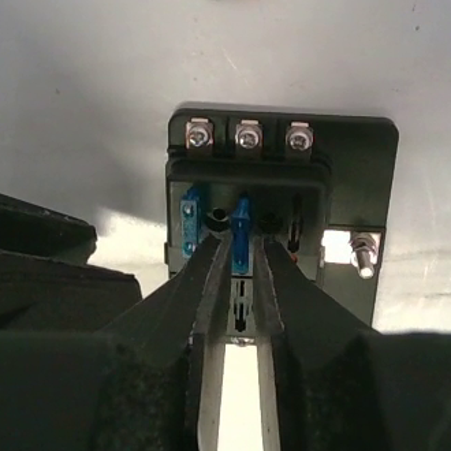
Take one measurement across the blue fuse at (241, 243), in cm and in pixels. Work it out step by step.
True size ≈ 2.3 cm
Opposite edges: (241, 197), (241, 274)
Apparent size = 274 − 197 = 77 px
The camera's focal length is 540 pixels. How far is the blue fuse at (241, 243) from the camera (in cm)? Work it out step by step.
Depth = focal length × true size ÷ apparent size = 540 × 2.3 ÷ 77 = 16.1 cm
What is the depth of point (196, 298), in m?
0.10
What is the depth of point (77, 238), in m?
0.17
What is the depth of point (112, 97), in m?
0.17
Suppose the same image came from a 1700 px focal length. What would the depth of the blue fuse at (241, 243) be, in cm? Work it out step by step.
Depth = focal length × true size ÷ apparent size = 1700 × 2.3 ÷ 77 = 50.8 cm
